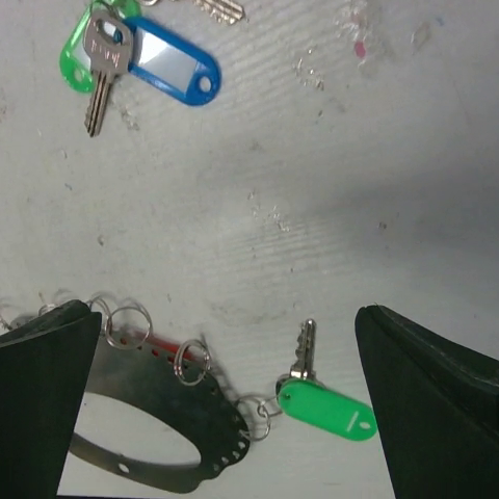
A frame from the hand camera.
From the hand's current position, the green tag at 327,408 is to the right.
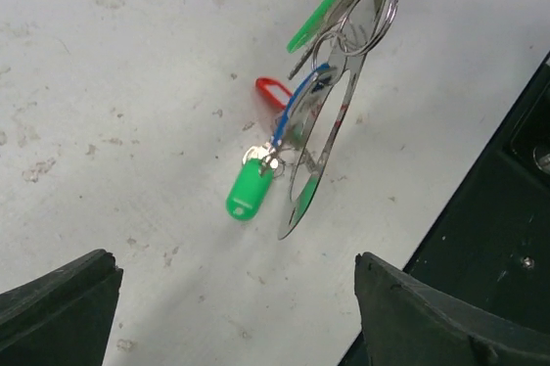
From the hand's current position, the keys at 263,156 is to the right.
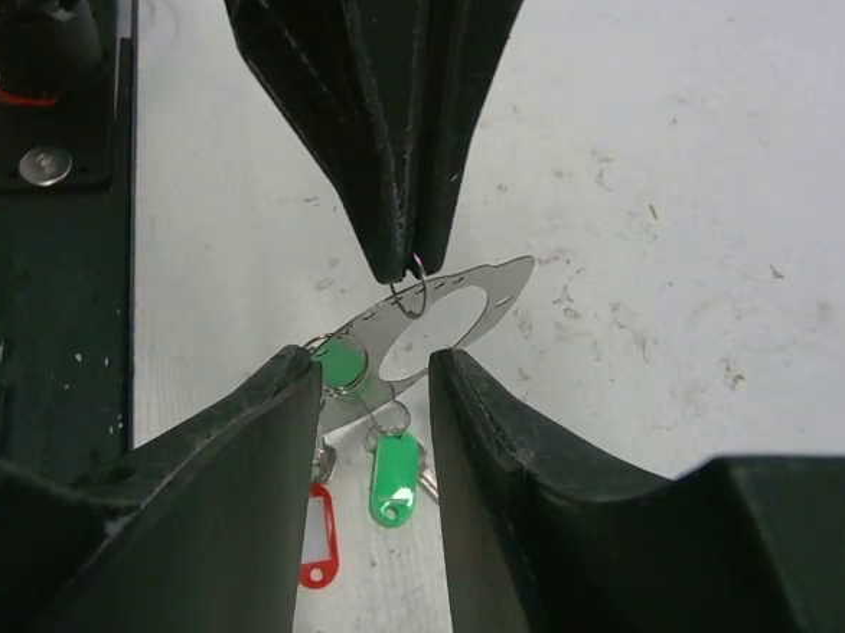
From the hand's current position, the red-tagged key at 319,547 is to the left.
